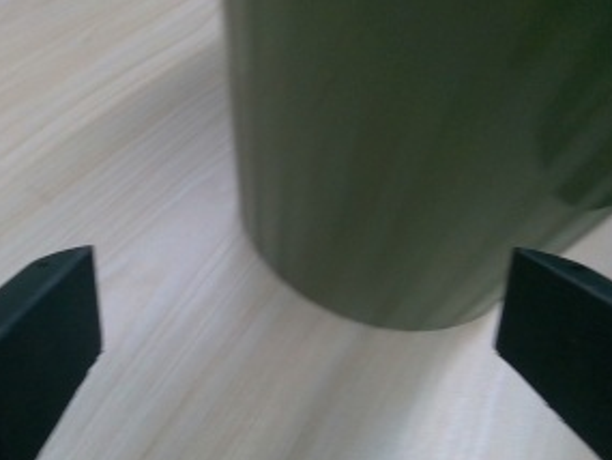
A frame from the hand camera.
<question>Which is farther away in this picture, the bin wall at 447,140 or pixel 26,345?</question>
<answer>The bin wall at 447,140.</answer>
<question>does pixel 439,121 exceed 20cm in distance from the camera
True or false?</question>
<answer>False.</answer>
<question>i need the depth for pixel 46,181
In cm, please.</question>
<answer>24.8cm.</answer>
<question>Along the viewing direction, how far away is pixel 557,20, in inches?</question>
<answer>3.9in.</answer>
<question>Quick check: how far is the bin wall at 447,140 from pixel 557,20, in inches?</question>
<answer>1.5in.</answer>
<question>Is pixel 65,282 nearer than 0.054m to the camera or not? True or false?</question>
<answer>False.</answer>
